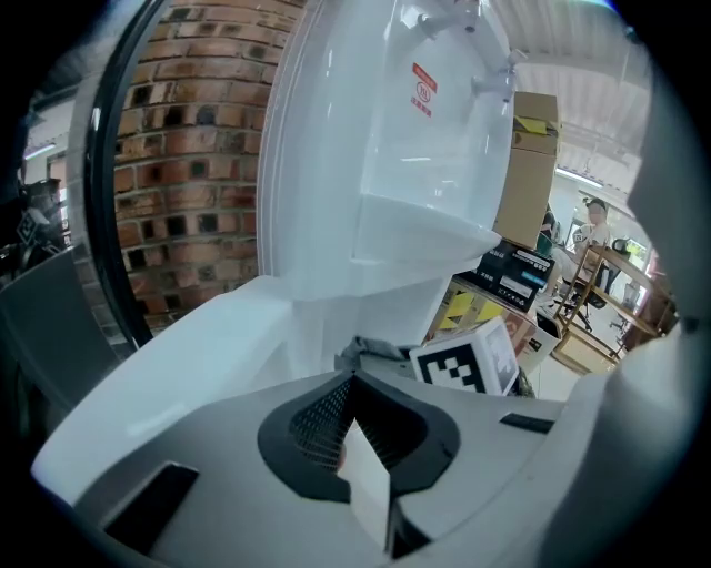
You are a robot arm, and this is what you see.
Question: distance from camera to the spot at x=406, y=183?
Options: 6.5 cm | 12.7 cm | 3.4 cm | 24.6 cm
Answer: 12.7 cm

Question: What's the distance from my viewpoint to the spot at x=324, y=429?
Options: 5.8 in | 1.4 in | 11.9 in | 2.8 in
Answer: 2.8 in

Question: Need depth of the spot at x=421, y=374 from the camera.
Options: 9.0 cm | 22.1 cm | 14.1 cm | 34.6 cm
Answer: 14.1 cm

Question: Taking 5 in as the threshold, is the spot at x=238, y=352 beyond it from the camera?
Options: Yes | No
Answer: No

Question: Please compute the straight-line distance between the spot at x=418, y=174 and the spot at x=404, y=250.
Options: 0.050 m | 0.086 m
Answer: 0.086 m

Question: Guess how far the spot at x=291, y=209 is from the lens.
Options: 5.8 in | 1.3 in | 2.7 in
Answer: 2.7 in

